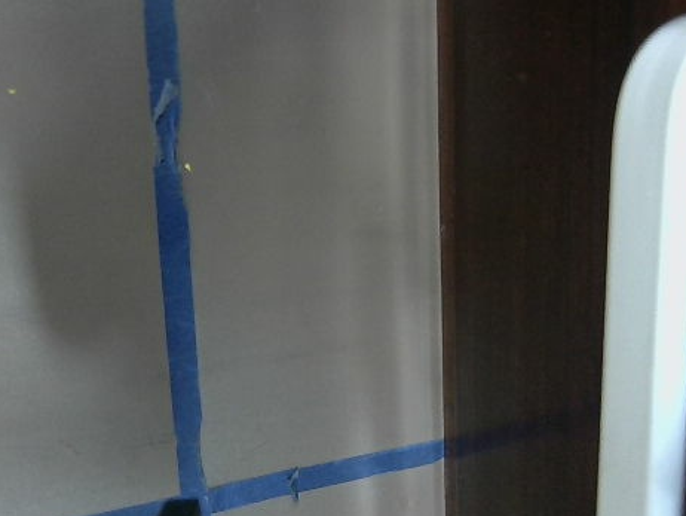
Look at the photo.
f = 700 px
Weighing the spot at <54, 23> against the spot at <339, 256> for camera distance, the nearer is the spot at <54, 23>.
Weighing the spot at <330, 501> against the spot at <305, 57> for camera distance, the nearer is the spot at <305, 57>.
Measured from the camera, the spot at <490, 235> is 23.5 cm away.
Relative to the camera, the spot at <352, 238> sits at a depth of 26.3 cm.
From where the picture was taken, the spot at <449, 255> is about 26.6 cm away.
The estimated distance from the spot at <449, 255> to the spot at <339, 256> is 4.2 cm.
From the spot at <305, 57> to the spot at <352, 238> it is 6.8 cm.
